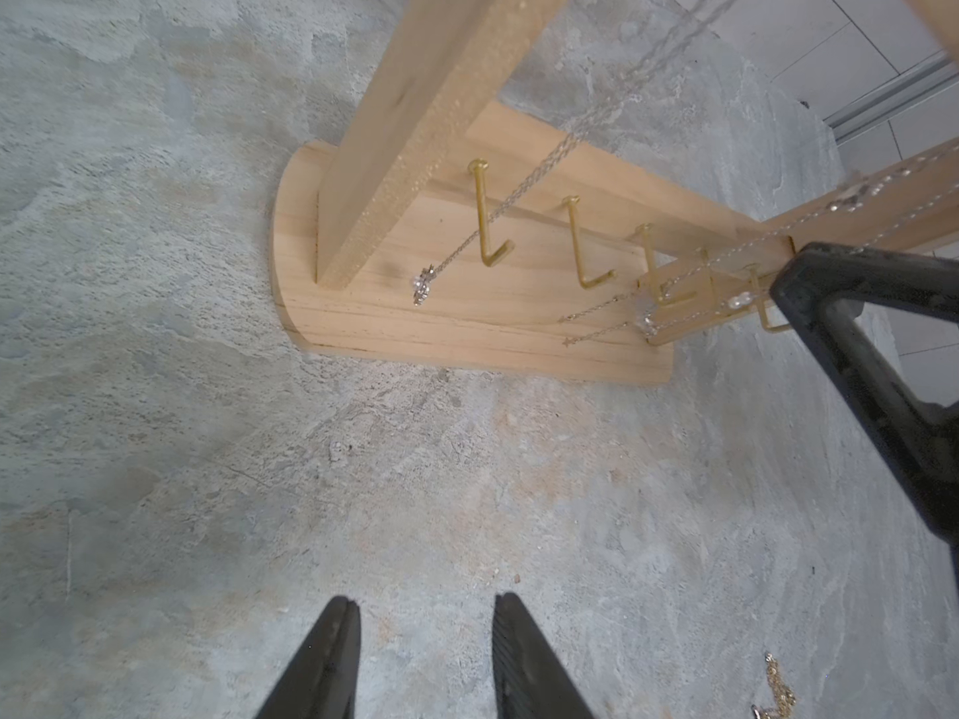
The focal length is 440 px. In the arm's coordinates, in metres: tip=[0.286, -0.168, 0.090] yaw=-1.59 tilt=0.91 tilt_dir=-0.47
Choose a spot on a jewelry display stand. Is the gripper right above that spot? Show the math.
Jewelry display stand: at (429, 325)
Going straight down, the gripper lands at: (320, 570)
Error right in the picture ≈ 0.042 m
Error up in the picture ≈ 0.095 m
Picture right, in the arm's axes = (cos(yaw), sin(yaw)) = (cos(-1.59), sin(-1.59)) = (-0.019, -1.000)
Picture up, in the arm's axes = (-sin(yaw), cos(yaw)) = (1.000, -0.019)
Move = error right × picture right + error up × picture up = 0.042 × (-0.019, -1.000) + 0.095 × (1.000, -0.019) = (0.094, -0.044) m
Goal = tip + move = (0.286, -0.168) + (0.094, -0.044) = (0.380, -0.212) m
Length of the move = √(0.094² + (-0.044)²) = 0.104 m
Lined up (within 0.02 m)? 0.104 ≥ 0.02, so no
